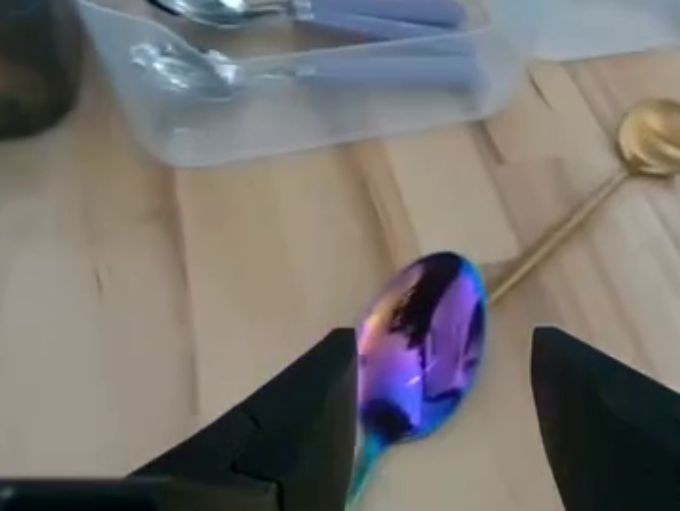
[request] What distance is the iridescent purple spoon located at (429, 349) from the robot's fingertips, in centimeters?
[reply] approx 9.0 centimeters
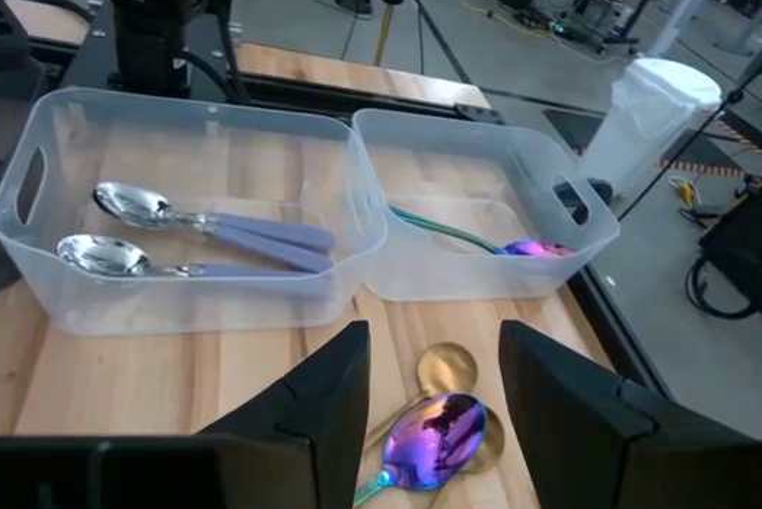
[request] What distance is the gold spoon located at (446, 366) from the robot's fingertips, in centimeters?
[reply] approx 20.9 centimeters
